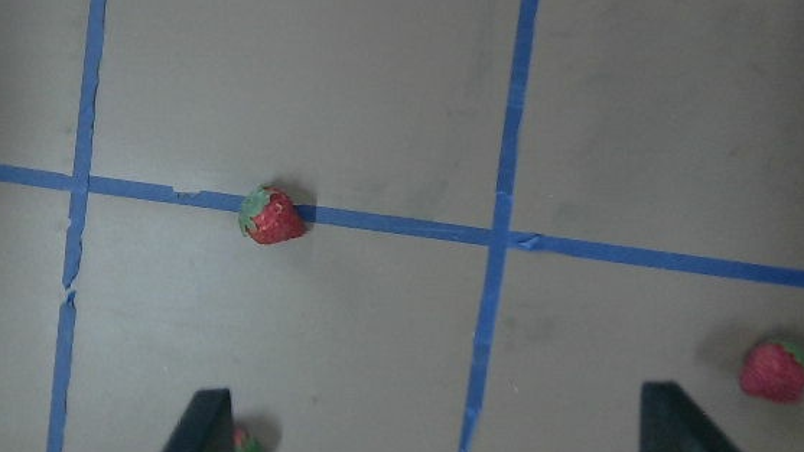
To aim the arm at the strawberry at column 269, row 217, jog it 7.4 cm left and 0.7 cm up.
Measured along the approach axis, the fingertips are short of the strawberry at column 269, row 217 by 19.8 cm.
